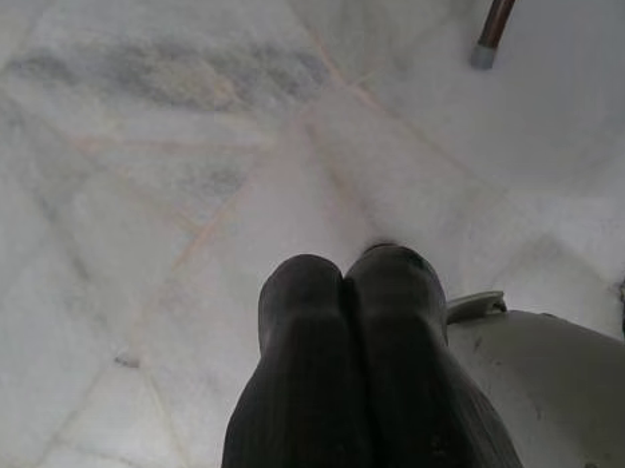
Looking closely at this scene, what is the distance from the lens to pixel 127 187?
2.094 feet

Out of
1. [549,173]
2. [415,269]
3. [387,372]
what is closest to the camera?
[387,372]

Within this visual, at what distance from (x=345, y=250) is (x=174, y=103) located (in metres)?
0.259

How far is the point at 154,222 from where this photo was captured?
2.087 feet

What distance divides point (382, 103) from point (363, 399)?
22.85 inches

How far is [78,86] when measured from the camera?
0.642 m

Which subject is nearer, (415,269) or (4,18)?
(415,269)

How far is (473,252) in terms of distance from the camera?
0.608m

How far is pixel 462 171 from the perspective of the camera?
0.611m

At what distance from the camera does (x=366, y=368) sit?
0.067 meters

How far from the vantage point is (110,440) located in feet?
2.125

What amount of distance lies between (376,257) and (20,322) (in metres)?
0.680

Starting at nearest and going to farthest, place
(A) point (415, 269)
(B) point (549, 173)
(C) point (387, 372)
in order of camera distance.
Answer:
(C) point (387, 372) → (A) point (415, 269) → (B) point (549, 173)

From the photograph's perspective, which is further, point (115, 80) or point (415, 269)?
point (115, 80)

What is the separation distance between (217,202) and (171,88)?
0.141 metres

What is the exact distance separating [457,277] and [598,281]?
0.501 ft

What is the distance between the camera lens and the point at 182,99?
63.0cm

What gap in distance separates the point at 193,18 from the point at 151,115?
12.0cm

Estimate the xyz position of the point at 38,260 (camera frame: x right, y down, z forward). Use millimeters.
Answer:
(-332, 32, 652)

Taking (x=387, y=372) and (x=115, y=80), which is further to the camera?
(x=115, y=80)

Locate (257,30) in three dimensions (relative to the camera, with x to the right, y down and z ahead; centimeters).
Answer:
(-6.2, -22.9, 62.3)

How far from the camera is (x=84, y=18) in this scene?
639 mm

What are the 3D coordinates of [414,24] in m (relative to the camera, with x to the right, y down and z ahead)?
(0.112, -0.230, 0.612)
